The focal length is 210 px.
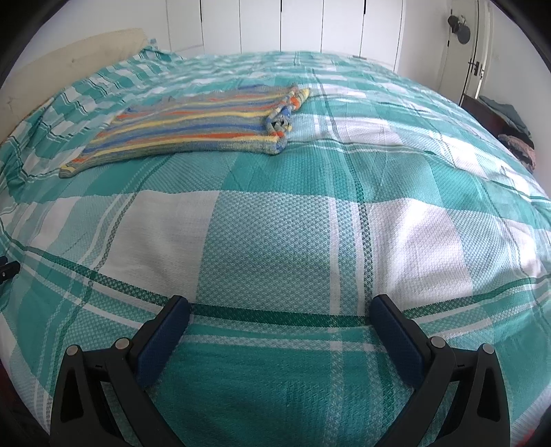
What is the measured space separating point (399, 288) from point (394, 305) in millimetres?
18

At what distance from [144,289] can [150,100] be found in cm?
54.1

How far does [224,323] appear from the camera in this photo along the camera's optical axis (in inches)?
3.58

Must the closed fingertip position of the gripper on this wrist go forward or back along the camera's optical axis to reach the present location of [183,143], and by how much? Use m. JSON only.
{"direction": "forward", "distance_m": 0.054}

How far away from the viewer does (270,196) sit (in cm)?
13.2

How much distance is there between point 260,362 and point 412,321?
2.64 inches

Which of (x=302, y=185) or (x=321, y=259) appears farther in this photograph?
(x=302, y=185)

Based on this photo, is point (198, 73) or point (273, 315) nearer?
point (273, 315)

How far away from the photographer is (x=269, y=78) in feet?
1.251

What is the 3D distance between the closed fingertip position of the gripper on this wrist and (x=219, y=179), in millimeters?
91

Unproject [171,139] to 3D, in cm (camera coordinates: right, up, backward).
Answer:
(-12.0, 10.9, -19.8)

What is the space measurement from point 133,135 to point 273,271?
0.966ft

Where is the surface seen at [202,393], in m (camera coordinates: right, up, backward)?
(-0.032, -0.066, -0.067)

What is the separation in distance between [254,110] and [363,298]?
262mm

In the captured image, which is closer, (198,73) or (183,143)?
(183,143)

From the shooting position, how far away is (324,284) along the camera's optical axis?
0.323 feet

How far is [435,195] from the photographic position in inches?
5.31

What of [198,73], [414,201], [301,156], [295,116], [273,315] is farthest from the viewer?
[198,73]

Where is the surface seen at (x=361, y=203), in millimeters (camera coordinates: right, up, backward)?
(53, 22, -129)

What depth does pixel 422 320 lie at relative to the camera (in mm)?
87

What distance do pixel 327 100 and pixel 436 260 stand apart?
0.949ft

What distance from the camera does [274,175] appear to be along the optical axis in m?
0.147

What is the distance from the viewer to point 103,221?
4.84 inches

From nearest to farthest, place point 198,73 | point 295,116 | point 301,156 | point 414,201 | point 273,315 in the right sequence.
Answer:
point 273,315
point 414,201
point 301,156
point 295,116
point 198,73

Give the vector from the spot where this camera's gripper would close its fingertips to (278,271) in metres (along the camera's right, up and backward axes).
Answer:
(-0.001, 0.020, 0.027)

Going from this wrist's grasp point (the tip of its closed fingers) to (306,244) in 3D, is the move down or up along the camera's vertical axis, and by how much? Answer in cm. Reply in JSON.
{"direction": "up", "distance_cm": 3.2}

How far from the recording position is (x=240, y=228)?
11.7 cm
